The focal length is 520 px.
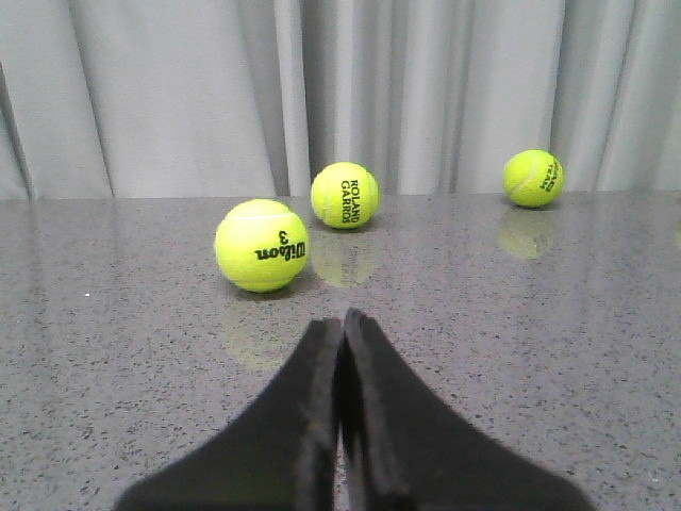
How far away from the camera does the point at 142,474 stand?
22.3cm

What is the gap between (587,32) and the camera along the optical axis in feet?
2.07

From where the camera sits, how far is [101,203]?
62.7 centimetres

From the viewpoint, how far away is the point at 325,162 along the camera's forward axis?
67.2 cm

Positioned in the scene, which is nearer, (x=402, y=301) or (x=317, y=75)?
(x=402, y=301)

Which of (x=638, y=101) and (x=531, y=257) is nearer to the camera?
(x=531, y=257)

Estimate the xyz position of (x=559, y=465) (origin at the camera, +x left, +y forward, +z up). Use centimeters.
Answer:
(-9.5, 22.9, -10.1)

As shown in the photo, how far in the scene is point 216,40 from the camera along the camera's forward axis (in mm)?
599

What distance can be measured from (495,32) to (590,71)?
0.420 feet

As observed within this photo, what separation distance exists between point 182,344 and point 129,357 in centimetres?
3.0

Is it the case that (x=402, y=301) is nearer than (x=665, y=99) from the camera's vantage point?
Yes

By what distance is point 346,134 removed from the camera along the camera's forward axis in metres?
0.64

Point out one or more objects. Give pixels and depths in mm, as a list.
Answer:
- Wilson ball (261,244): 357 mm

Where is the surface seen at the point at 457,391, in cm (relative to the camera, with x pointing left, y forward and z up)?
(-6.1, 27.7, -8.4)

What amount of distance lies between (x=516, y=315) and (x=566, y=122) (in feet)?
1.34

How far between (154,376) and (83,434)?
1.96 inches

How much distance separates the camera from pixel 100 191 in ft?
2.11

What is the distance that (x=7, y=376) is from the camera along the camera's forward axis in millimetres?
291
